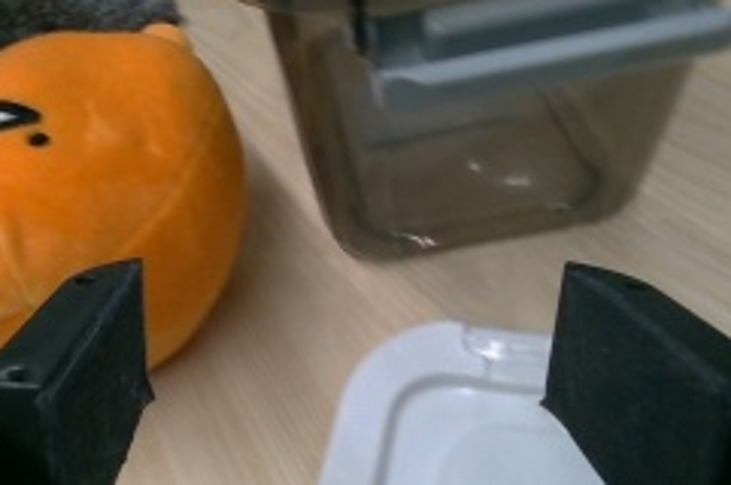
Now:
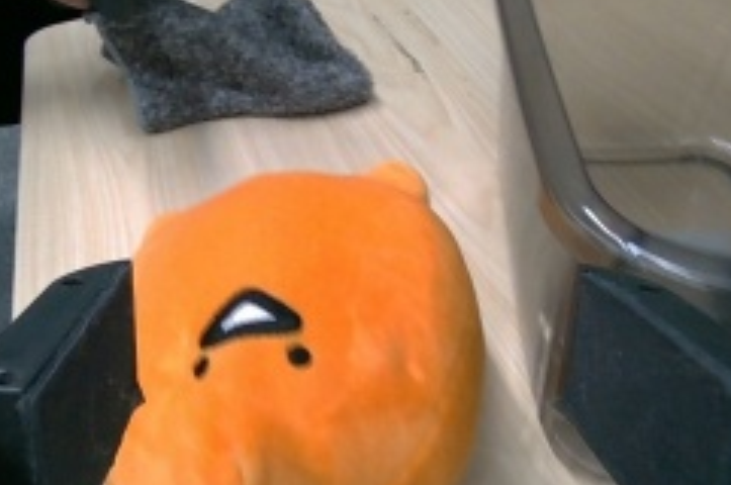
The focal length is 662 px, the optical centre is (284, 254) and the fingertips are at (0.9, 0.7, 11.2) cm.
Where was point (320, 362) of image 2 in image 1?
[57, 141]
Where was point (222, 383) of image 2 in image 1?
out of view
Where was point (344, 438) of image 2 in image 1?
[84, 195]
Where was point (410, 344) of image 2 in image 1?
[149, 129]
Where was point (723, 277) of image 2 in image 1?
out of view
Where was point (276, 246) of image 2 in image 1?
[21, 70]
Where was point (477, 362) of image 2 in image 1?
[227, 150]
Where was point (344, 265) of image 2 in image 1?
[84, 76]
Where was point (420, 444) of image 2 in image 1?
[162, 201]
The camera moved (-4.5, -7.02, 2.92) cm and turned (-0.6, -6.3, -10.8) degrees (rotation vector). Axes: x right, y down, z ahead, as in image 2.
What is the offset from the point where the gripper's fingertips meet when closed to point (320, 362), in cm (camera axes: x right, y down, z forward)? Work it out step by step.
In image 1: (57, 141)
Lens distortion: small
Corrected for the turn = (57, 141) rotated by (0.6, 6.3, 10.8) degrees = (160, 104)
Parallax in y = 104 - 362 = -258 px
Pixels from centre = 104 - 254 = -150 px
Depth = (focal length * move down - pixels from centre * move ahead) / parallax = (662 * (-7.02) - (-150) * 2.92) / (-258) = (-4647.24 - (-438)) / (-258) = -4209.24 / (-258) = 16.3 cm
Right of the camera = (x - centre x) * depth / focal length = (320 - 284) * 16.3 / 662 = 0.9 cm
Down from the camera = (y - centre y) * depth / focal length = (362 - 254) * 16.3 / 662 = 2.7 cm
From the fingertips = (right, down, depth) - fingertips = (0.9, 2.7, 16.3) - (0.9, 0.7, 11.2) = (0.0, 2.0, 5.1) cm
If I closed now, would that point be between the fingertips? no
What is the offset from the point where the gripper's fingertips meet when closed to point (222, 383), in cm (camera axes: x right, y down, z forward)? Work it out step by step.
In image 1: out of view, so can't triangulate
Depth by eye ≈ 16.1 cm
Right of the camera = (x - centre x) * depth / focal length = (222 - 284) * 16.1 / 662 = -1.5 cm
Down from the camera = (y - centre y) * depth / focal length = (383 - 254) * 16.1 / 662 = 3.1 cm
From the fingertips = (right, down, depth) - fingertips = (-1.5, 3.1, 16.1) - (0.9, 0.7, 11.2) = (-2.4, 2.4, 4.9) cm
If I closed now, would that point be between the fingertips? no
